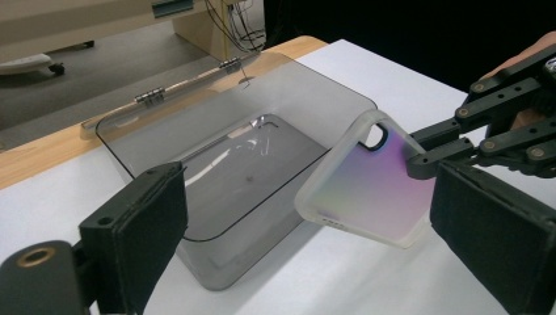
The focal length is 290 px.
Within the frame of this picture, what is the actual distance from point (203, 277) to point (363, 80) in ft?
1.409

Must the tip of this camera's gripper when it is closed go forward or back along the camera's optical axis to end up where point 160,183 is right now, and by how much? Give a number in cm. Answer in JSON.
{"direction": "back", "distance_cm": 3.3}

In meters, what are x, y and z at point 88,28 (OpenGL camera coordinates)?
(-0.782, 0.532, -1.161)

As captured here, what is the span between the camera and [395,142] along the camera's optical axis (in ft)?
0.565

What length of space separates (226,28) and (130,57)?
622 mm

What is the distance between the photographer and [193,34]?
1.818m

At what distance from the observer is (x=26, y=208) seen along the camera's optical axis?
0.301m

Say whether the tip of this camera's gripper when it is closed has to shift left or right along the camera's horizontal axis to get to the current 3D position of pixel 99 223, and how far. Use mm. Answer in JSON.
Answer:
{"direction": "left", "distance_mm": 49}

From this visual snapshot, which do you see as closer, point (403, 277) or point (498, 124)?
point (498, 124)

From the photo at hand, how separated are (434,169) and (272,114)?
28.0 centimetres

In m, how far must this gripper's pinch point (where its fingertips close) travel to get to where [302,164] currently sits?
0.249

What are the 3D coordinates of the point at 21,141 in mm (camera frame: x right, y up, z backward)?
(-1090, 70, -1198)

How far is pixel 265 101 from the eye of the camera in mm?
423

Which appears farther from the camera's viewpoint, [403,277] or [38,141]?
[38,141]

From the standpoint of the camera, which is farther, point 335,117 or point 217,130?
point 217,130

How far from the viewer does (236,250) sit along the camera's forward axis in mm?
217

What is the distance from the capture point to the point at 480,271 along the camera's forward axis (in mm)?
76

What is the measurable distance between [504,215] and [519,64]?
174 millimetres

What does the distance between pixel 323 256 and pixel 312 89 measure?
195 mm

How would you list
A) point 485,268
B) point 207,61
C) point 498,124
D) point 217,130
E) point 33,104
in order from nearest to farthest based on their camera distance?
point 485,268
point 498,124
point 217,130
point 33,104
point 207,61

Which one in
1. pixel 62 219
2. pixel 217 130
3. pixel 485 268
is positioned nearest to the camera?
pixel 485 268

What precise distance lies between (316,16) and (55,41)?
106.4 cm

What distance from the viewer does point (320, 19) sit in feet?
4.069

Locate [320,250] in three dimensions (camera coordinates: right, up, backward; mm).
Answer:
(42, -92, -285)

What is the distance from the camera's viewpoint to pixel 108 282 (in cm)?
6.2

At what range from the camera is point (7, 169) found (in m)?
0.358

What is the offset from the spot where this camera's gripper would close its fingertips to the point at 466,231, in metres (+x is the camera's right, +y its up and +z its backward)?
(0.043, -0.013, 0.034)
